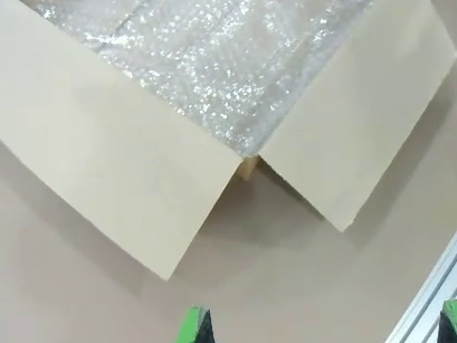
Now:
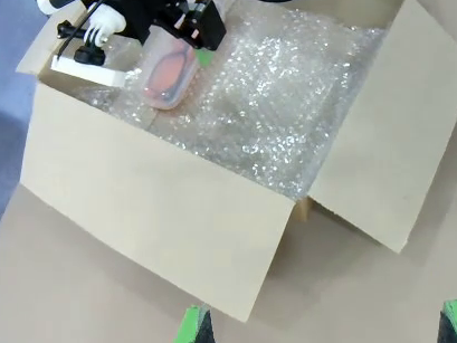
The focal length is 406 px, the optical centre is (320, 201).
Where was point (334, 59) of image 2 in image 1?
[311, 13]
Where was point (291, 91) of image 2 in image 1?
[258, 36]
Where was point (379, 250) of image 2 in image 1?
[320, 225]
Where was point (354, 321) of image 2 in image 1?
[282, 295]
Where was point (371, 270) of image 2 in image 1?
[308, 244]
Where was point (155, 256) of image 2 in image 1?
[81, 193]
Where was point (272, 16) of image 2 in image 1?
out of view
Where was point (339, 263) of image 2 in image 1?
[275, 230]
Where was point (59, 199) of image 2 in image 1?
out of view
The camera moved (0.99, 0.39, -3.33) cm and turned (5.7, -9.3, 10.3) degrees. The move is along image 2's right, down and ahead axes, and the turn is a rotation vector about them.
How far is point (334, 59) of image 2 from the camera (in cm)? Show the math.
Match in image 1: (311, 13)
Lens distortion: too large to triangulate
Estimated depth ≈ 46.6 cm
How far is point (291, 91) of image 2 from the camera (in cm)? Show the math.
Match in image 1: (258, 36)
Lens distortion: too large to triangulate
Estimated depth ≈ 46.0 cm
